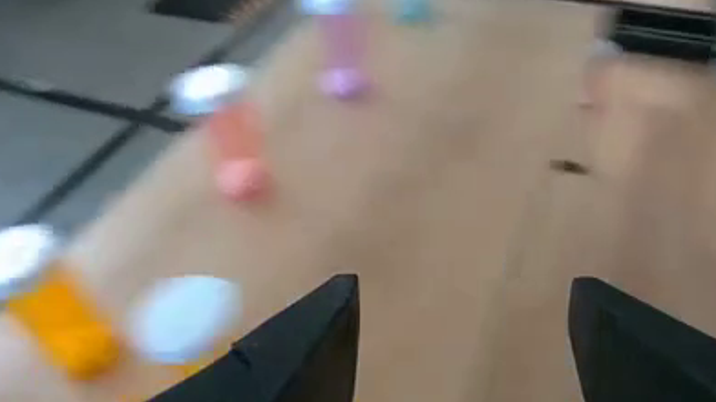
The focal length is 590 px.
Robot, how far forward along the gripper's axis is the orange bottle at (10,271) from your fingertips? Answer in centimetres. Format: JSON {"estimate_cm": 6.5}
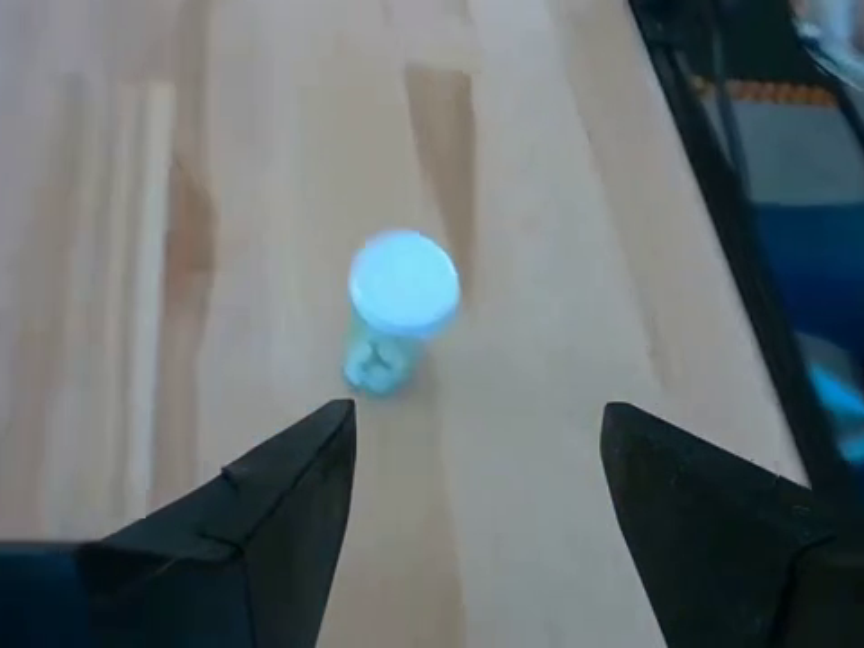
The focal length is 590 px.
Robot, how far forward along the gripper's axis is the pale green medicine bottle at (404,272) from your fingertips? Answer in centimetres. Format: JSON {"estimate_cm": 4.6}
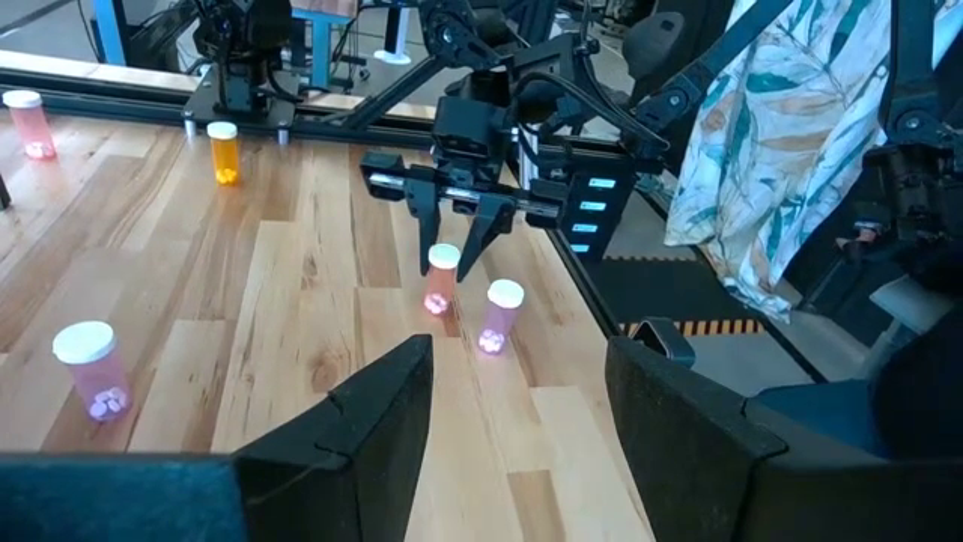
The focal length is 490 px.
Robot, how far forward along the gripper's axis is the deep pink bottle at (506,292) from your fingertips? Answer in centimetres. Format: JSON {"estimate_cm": 25.6}
